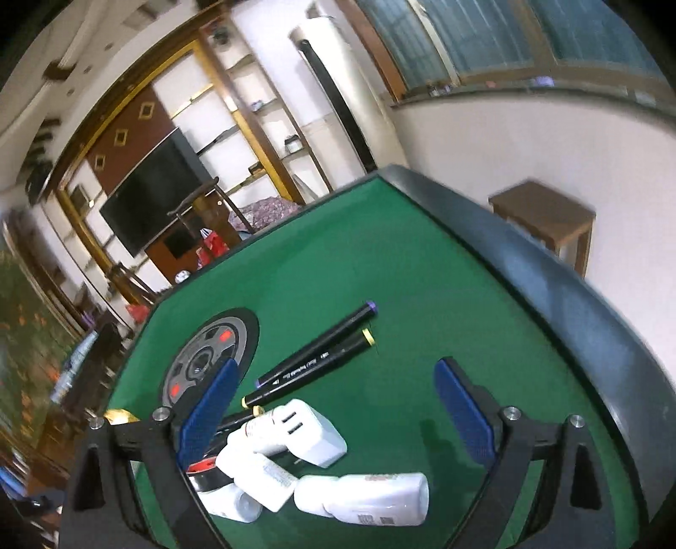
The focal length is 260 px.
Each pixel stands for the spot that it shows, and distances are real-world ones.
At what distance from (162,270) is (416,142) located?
2.59 metres

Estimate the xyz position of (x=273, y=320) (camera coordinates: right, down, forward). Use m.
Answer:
(-0.084, 0.049, 0.337)

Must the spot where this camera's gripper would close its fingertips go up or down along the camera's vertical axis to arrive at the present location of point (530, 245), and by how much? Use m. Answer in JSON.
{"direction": "up", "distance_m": 0.076}

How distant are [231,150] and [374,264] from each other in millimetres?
2080

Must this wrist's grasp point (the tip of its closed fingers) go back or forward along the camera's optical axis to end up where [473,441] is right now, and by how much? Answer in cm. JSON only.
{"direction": "back", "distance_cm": 6.1}

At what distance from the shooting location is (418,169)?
1.76 m

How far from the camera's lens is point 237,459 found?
0.14 meters

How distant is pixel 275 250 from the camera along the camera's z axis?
20.74 inches

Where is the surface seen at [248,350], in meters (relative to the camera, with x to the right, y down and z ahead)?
(-0.111, 0.084, 0.308)

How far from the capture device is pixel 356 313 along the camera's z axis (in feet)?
0.82

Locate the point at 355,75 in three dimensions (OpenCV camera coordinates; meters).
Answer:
(0.128, -1.395, 1.322)

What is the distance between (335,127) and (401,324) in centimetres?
209.4

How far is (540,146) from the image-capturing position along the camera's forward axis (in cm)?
63.3

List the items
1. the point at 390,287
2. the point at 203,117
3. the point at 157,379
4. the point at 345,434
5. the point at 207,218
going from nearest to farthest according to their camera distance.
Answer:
the point at 345,434 < the point at 390,287 < the point at 157,379 < the point at 207,218 < the point at 203,117

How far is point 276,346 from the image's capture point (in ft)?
0.95

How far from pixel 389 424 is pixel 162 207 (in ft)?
7.96

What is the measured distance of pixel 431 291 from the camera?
245 mm

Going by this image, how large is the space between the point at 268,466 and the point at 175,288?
783mm

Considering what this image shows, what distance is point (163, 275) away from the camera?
2.26 m

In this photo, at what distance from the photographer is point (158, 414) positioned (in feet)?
0.20

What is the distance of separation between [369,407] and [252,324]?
0.734ft

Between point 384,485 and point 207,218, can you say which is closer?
point 384,485

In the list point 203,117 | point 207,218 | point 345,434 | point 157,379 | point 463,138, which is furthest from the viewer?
point 203,117

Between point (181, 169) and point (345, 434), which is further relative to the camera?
point (181, 169)

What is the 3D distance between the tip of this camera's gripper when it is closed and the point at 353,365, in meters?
0.10

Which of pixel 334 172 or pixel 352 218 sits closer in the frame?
pixel 352 218

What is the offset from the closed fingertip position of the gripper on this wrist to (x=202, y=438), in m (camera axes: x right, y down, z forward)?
(-0.046, 0.015, -0.062)
